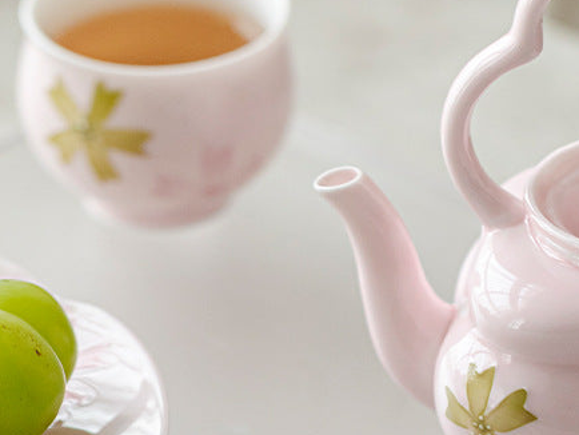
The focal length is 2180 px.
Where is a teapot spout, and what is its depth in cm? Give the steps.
Position in the image: (390, 282)
Edges: (347, 167), (432, 404)
Apparent span = √((432 - 347)² + (404 - 167)²) = 252 px
Real span ≈ 5.7 cm
Distance = focal length · real span / apparent span = 2180 · 5.7 / 252 = 49.3 cm
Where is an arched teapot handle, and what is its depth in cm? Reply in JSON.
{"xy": [534, 42], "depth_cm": 45.7}
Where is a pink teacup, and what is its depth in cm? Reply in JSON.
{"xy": [162, 104], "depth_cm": 56.5}
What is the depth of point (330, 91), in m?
0.704
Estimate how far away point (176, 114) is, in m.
0.567
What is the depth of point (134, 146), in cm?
57.0
